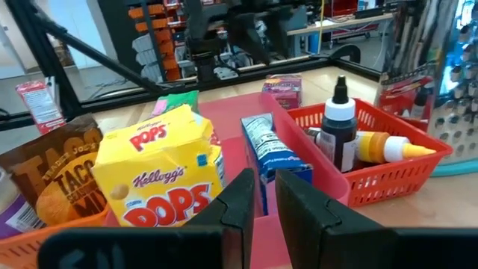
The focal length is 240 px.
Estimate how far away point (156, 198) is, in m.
0.142
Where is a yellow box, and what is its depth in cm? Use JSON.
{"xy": [168, 179], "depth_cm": 13.9}
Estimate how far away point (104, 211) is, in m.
0.187
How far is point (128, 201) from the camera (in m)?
0.139
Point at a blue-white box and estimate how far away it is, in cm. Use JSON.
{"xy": [269, 149], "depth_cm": 20.5}
